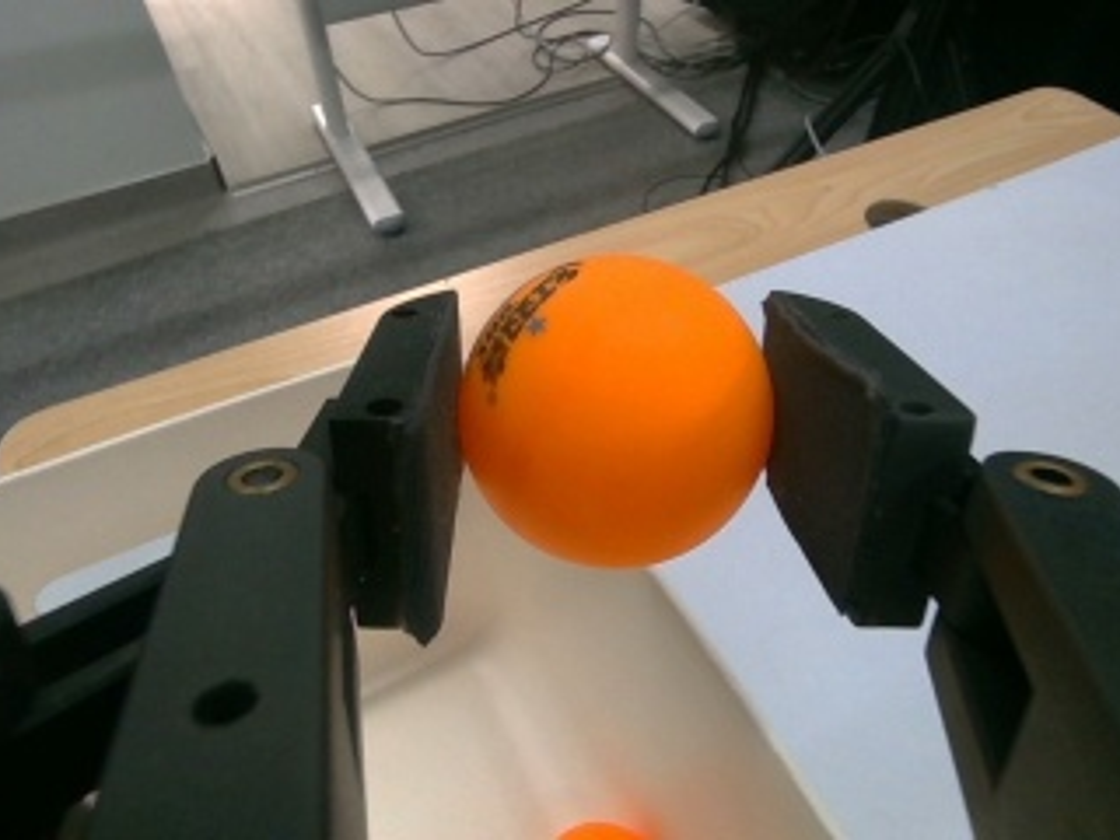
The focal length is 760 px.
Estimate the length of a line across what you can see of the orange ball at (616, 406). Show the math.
Physical span ≈ 4.5 cm
Opposite edges: (616, 257), (616, 565)
Apparent span = 565 − 257 = 308 px
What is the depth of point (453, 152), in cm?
176.6
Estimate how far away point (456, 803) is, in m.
0.258
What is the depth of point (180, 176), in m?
1.593
